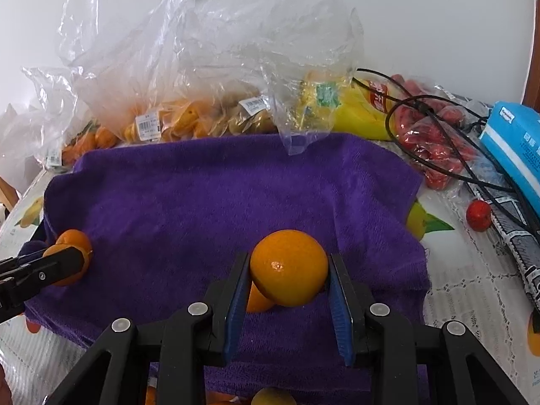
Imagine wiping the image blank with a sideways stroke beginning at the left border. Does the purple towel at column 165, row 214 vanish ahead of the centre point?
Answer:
yes
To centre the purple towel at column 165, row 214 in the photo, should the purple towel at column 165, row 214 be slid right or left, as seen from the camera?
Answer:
right
